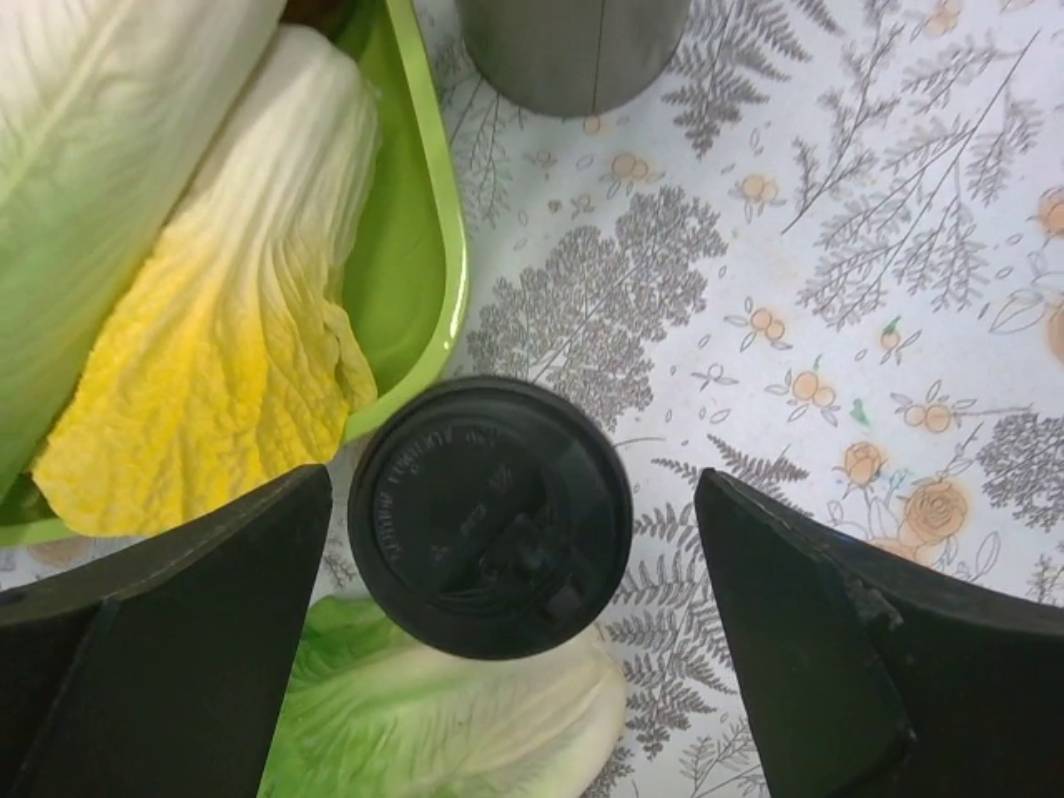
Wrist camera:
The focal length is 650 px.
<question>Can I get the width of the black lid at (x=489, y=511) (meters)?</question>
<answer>It measures about 0.087 meters.</answer>
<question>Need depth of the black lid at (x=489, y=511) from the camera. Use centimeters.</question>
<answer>19.6 centimeters.</answer>
